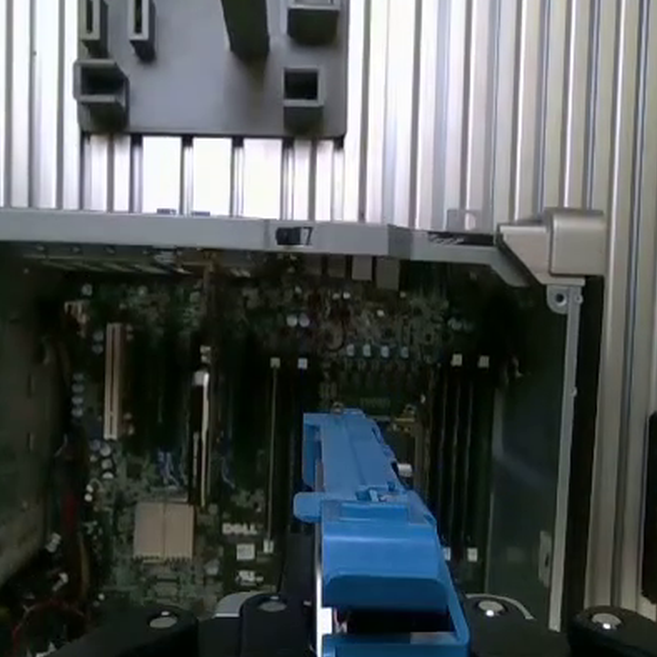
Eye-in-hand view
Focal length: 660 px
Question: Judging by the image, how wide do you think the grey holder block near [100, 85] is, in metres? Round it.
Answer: 0.04m

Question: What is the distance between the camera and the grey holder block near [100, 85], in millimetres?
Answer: 488mm

